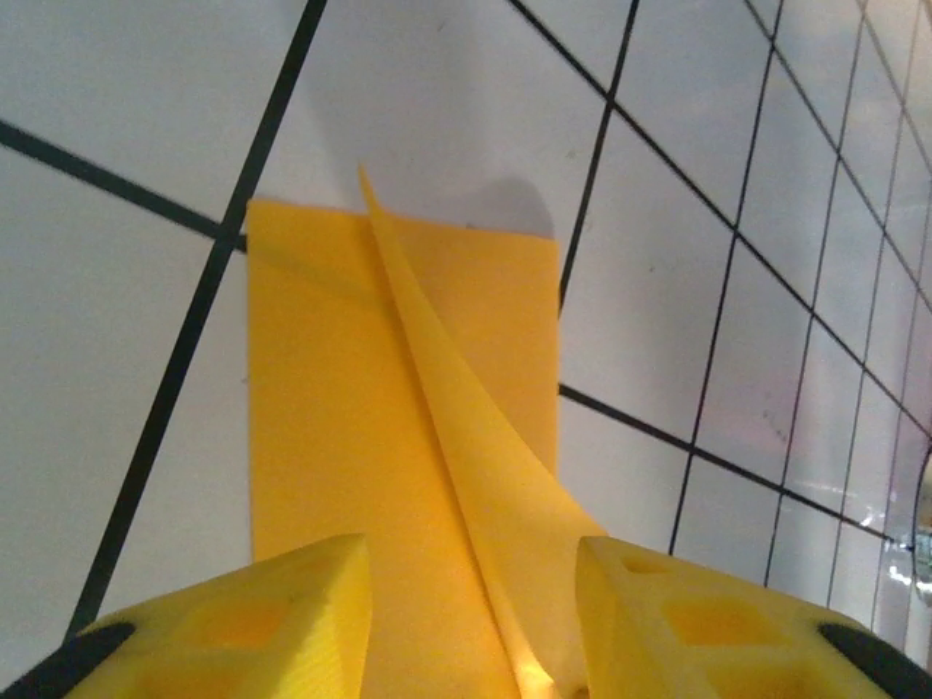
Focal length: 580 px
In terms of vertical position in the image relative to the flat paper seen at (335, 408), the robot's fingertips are further down.
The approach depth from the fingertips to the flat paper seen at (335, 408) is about 4.6 cm.
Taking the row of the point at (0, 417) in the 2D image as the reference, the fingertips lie below it.
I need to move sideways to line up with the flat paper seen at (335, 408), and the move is 3.2 cm left.
